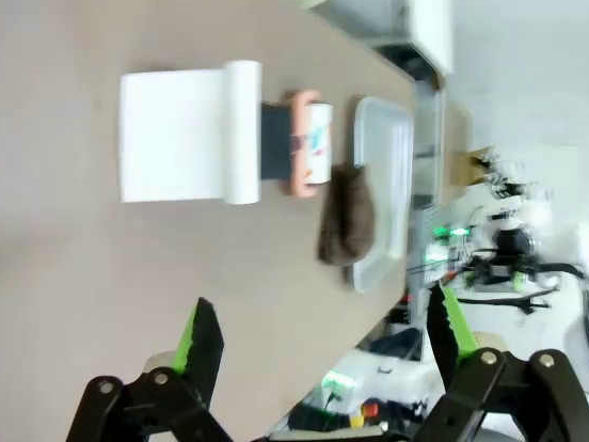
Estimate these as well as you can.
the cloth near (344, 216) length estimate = 16 cm
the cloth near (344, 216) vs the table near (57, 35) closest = the table
